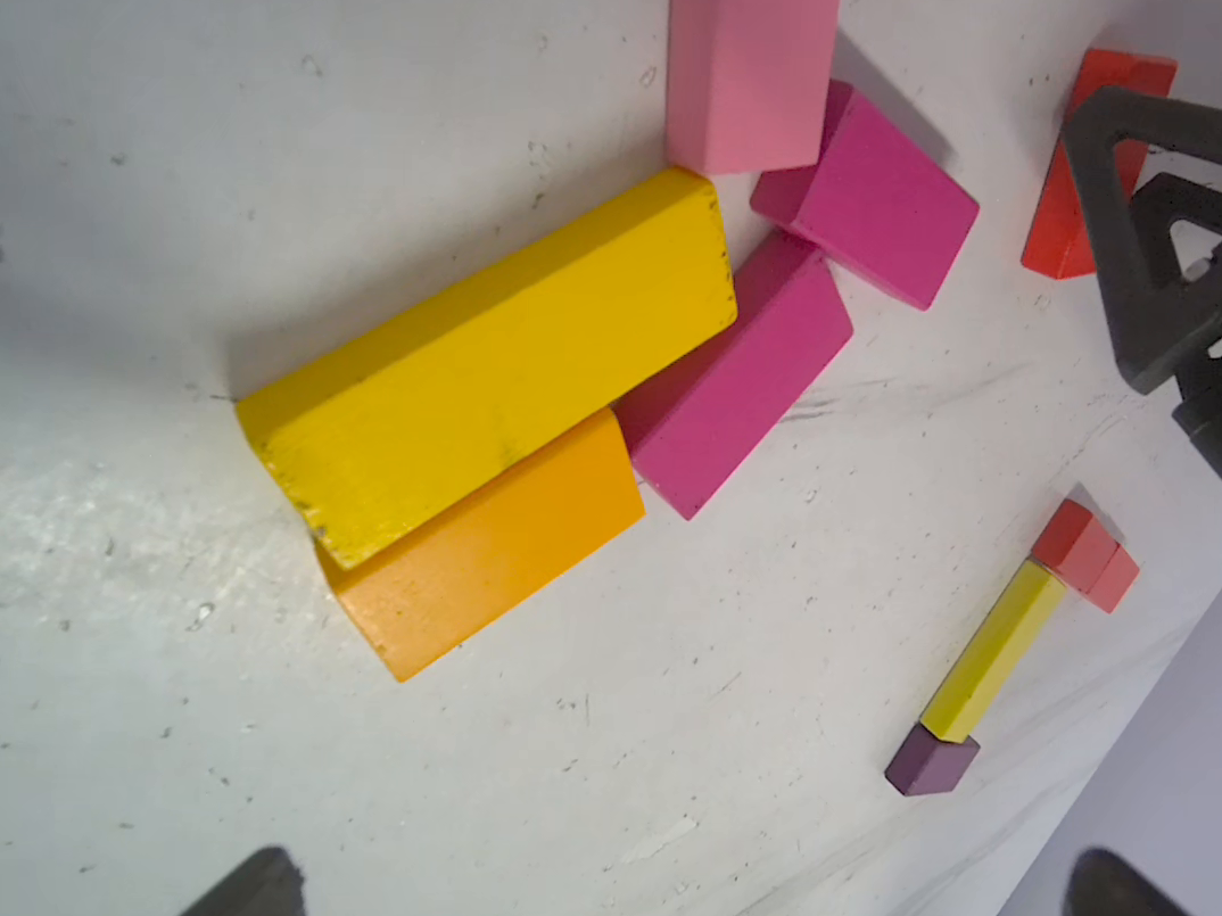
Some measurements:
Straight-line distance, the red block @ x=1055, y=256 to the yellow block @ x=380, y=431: 198 mm.
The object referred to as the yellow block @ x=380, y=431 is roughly 88 mm long.
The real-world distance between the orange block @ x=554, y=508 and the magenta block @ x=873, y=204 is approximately 93 mm.
